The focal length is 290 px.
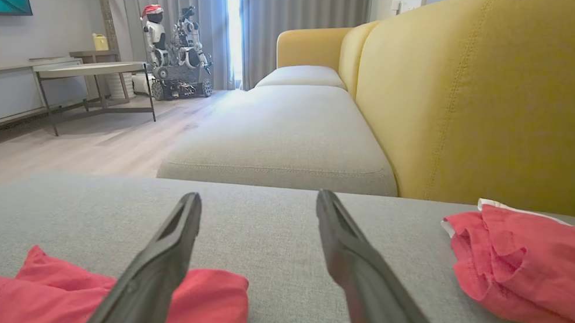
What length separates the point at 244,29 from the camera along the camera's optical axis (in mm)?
3556

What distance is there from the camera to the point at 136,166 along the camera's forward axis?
1.436 meters

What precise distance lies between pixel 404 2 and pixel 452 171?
1797 mm

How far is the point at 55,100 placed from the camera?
206.5 cm

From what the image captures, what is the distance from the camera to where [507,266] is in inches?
9.30

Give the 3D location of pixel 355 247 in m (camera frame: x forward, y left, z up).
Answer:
(0.080, -0.018, -0.024)

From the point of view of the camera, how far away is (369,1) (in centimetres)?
333.9

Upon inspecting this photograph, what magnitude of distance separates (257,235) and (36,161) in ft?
5.961

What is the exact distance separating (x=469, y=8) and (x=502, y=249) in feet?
1.366

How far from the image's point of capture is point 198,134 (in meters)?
0.768

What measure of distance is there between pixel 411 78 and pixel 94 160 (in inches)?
63.19

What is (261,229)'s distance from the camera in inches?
12.92

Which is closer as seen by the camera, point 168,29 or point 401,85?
point 401,85

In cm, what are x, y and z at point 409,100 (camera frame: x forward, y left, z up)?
(64.8, -25.6, 12.8)

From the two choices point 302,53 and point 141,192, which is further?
point 302,53

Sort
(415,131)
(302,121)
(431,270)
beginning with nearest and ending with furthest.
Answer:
1. (431,270)
2. (415,131)
3. (302,121)

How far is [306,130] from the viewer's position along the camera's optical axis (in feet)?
2.582

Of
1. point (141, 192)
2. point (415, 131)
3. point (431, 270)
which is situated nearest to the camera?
point (431, 270)

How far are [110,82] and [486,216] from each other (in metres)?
3.462

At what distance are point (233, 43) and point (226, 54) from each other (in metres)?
0.164

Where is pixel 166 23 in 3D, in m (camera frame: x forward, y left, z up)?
(3.546, 1.528, 1.747)

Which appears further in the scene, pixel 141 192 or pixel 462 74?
pixel 462 74

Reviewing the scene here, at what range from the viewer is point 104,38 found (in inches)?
107.97
